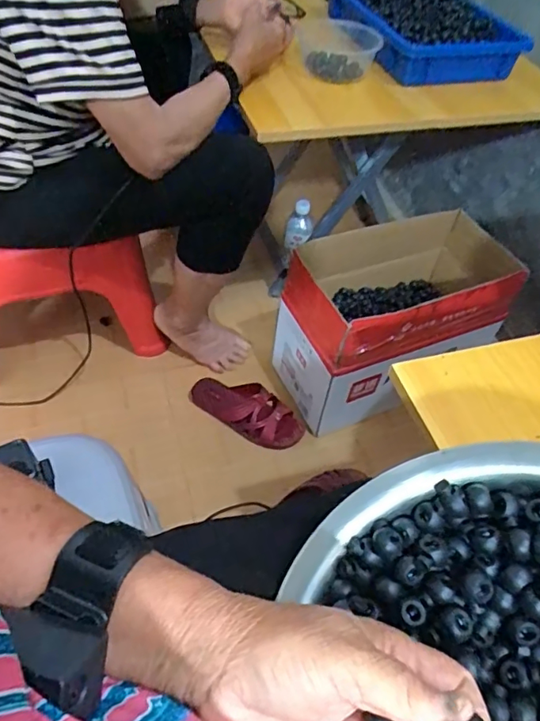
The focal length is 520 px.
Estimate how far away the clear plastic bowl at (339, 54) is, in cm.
94.1
